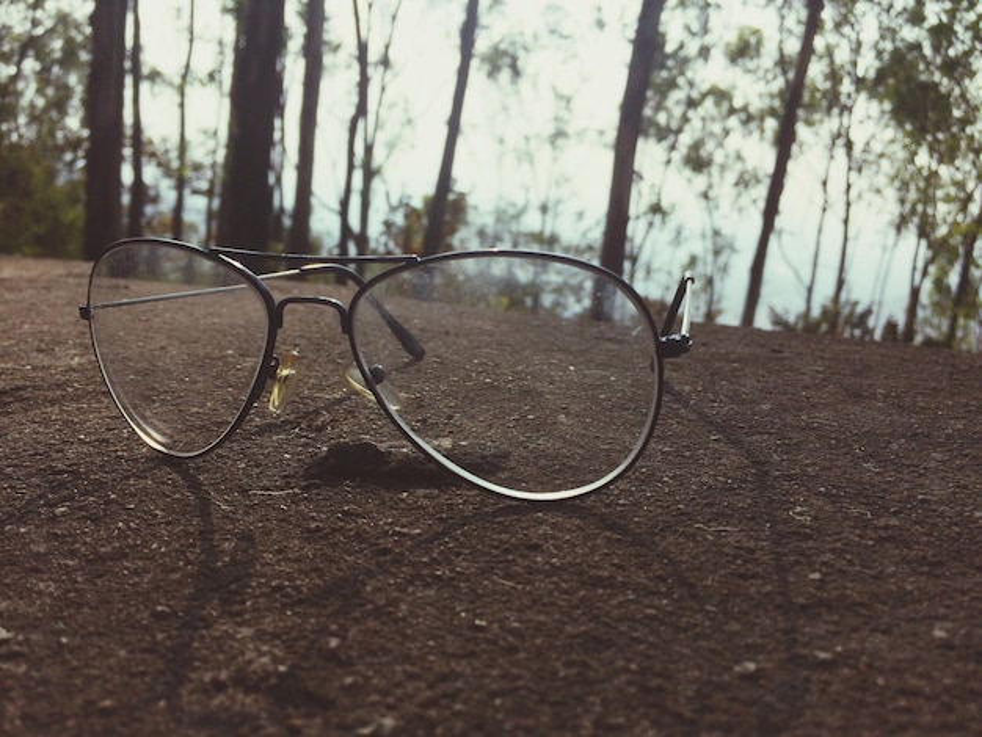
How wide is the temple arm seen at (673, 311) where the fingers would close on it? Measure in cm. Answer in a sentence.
From the image, the width of the temple arm seen at (673, 311) is estimated at 0.5 centimeters.
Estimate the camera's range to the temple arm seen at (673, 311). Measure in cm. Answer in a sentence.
The temple arm seen at (673, 311) has a depth from the camera of 28.0 centimeters.
